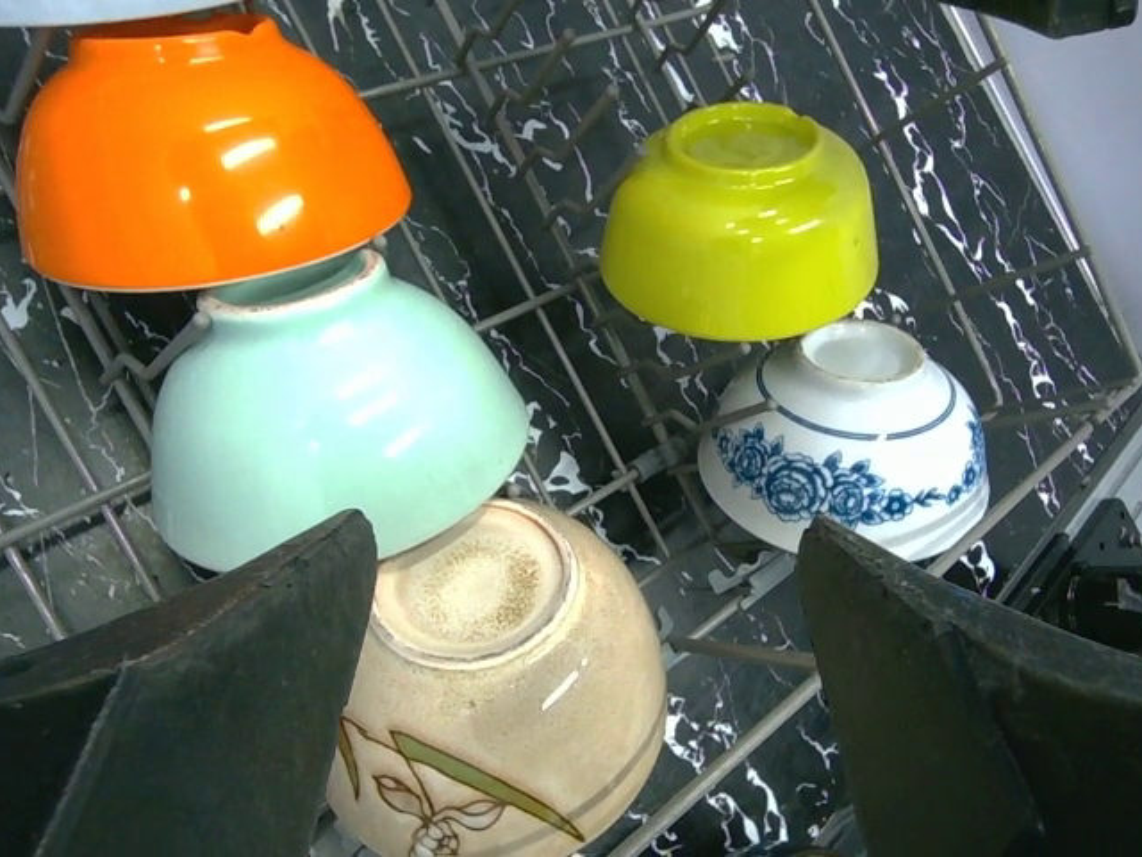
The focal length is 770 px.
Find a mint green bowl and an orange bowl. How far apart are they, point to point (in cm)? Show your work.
Mint green bowl: at (339, 402), depth ≈ 20.7 cm
Orange bowl: at (207, 168), depth ≈ 20.5 cm
Gap across the image ≈ 7.2 cm
Depth gap = 20.7 - 20.5 = 0.2 cm
Straight-line distance = √(gap across the image² + depth gap²) = √(7.2² + 0.2²) = 7.2 cm
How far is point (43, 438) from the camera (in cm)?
28.0
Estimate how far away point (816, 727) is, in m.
0.423
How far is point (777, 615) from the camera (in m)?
0.423
